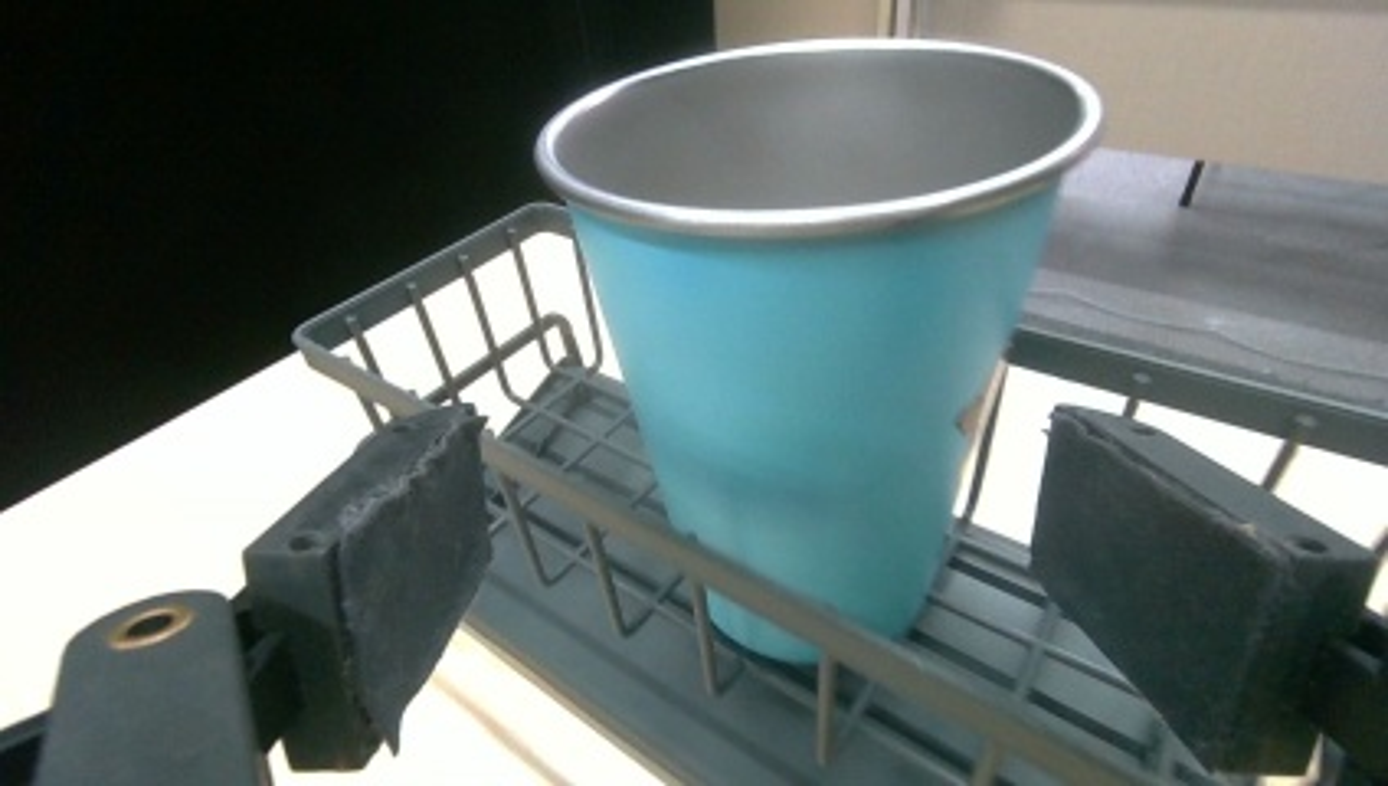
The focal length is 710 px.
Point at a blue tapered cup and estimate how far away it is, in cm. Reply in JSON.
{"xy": [806, 185], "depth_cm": 16.1}
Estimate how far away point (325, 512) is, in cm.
6.8
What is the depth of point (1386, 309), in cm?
141.3
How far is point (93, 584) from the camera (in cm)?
26.2
